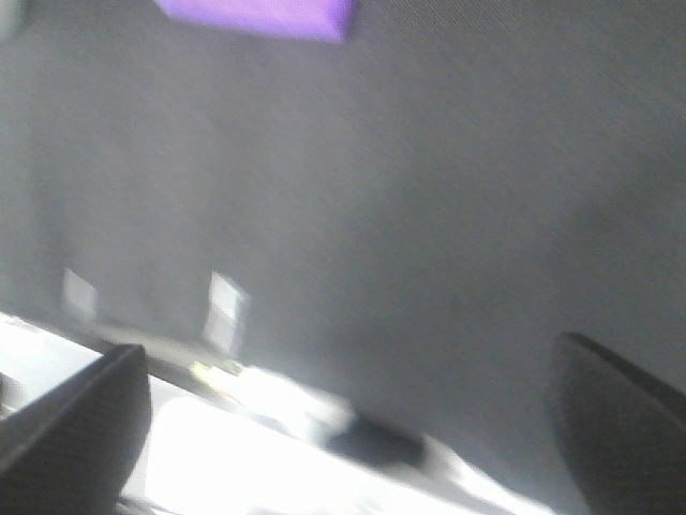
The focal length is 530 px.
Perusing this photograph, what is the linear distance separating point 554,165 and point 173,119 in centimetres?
29.2

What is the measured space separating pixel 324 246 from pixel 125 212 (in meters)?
0.191

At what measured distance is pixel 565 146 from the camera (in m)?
0.312

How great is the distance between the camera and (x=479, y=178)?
0.333m

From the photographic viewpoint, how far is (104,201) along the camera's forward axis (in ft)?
1.539

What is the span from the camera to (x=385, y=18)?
1.169 ft

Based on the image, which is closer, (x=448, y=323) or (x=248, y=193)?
(x=448, y=323)

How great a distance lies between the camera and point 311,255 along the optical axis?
0.383m

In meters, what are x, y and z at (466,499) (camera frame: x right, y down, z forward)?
(0.078, 0.164, 0.340)

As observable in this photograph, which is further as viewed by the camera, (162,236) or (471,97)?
(162,236)

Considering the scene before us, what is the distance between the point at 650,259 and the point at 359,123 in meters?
0.193

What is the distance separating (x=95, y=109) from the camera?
47.1cm

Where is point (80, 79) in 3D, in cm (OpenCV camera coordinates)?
(-23.1, -14.0, 47.7)

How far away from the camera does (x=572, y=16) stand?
310 mm

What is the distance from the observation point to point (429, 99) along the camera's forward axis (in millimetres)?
345

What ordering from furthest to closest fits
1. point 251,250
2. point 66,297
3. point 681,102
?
point 66,297, point 251,250, point 681,102

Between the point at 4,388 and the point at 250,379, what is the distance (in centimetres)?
29.0

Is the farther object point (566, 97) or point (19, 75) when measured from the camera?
point (19, 75)

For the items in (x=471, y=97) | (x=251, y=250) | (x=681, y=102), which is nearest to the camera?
(x=681, y=102)

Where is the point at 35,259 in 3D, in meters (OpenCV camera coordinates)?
(-0.288, 0.019, 0.508)

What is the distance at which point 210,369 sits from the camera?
42.5cm

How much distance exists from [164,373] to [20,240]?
0.206m

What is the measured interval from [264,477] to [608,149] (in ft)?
1.068
